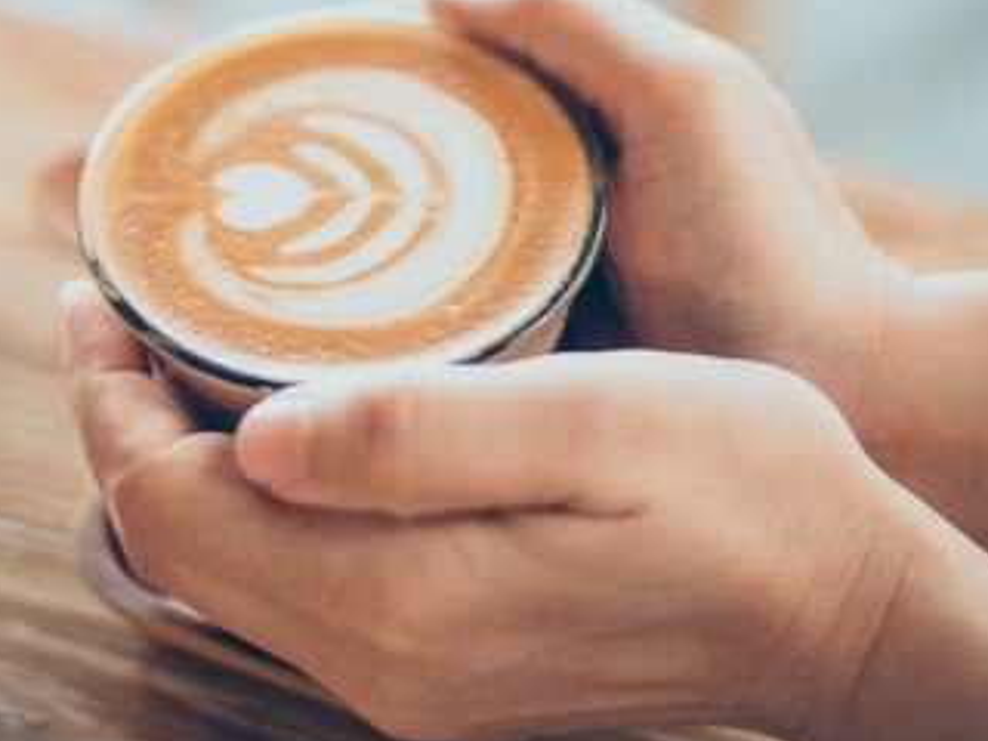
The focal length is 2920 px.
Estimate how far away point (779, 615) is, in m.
0.50
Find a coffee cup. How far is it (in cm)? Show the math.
Pixel: (338, 205)
Endpoints: (84, 230), (603, 180)
Span in the image = √((603 − 84)² + (230 − 180)²) = 521 px
Actual span ≈ 9.7 cm
Depth = focal length × actual span ÷ span in the image = 2920 × 9.7 ÷ 521 = 54.4 cm
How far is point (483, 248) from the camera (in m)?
0.53
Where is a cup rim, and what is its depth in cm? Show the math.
Pixel: (288, 23)
Endpoints: (78, 202), (603, 196)
Span in the image = √((603 − 78)² + (202 − 196)²) = 525 px
Actual span ≈ 10.3 cm
Depth = focal length × actual span ÷ span in the image = 2920 × 10.3 ÷ 525 = 57.3 cm
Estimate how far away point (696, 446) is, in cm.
49.3
